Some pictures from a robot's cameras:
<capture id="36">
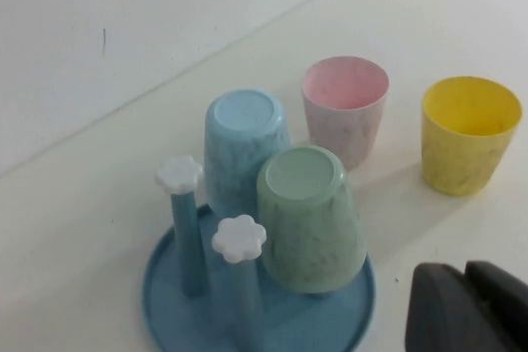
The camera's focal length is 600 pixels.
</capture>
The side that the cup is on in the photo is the right.
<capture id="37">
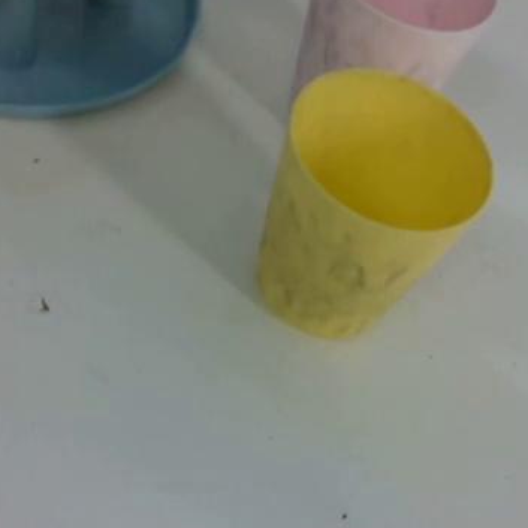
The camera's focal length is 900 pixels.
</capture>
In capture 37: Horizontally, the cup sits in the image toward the right.
